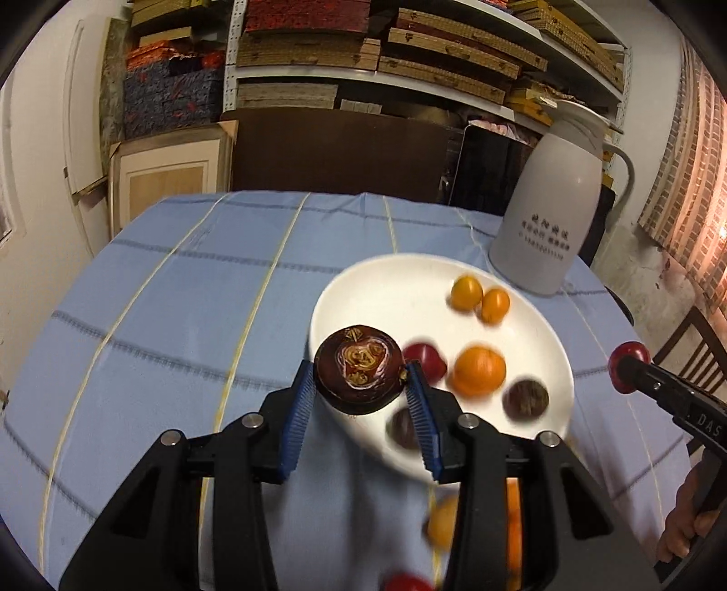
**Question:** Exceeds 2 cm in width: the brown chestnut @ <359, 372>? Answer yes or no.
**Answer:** yes

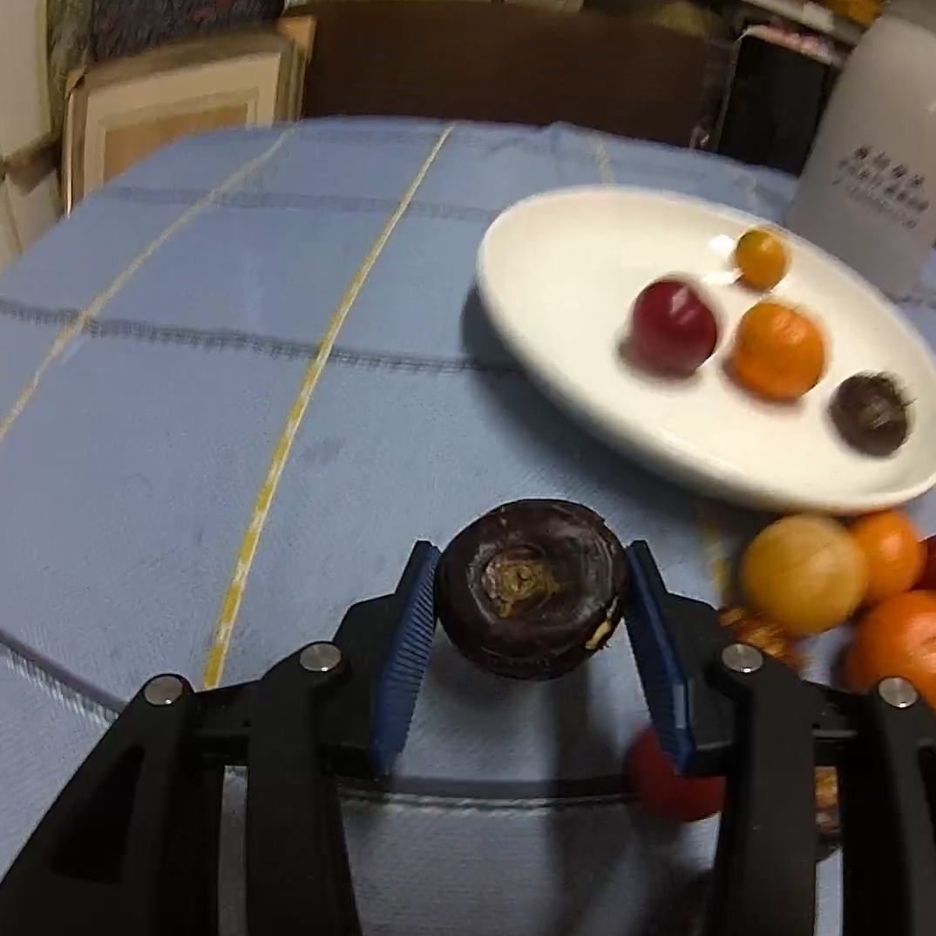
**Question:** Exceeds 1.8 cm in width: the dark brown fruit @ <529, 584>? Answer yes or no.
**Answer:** yes

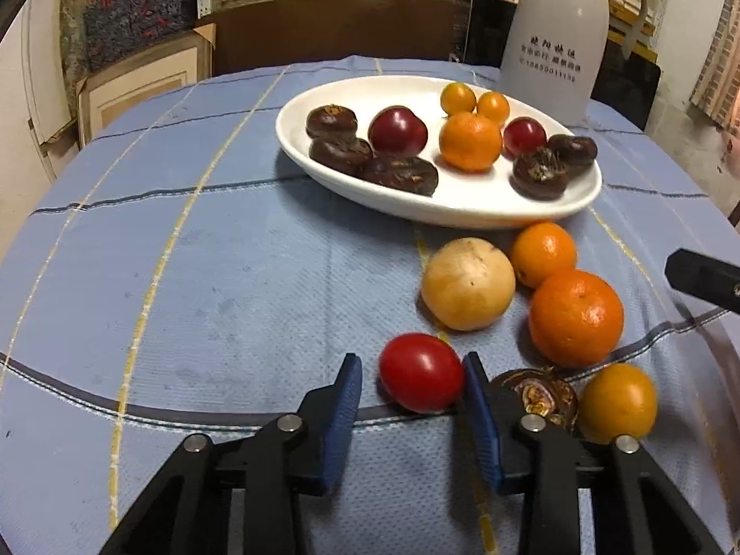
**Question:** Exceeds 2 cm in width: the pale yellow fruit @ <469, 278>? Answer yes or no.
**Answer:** yes

